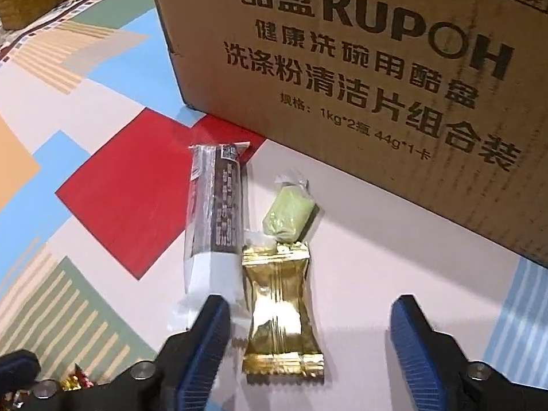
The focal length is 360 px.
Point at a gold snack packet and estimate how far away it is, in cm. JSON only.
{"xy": [280, 343], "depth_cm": 12.2}
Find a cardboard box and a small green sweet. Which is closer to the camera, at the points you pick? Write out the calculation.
Cardboard box: pixel (469, 27), depth ≈ 8.6 cm
Small green sweet: pixel (287, 216), depth ≈ 15.5 cm
Depths: 8.6 < 15.5
Closer: cardboard box
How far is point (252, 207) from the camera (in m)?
0.168
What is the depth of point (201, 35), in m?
0.152
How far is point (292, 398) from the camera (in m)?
0.118
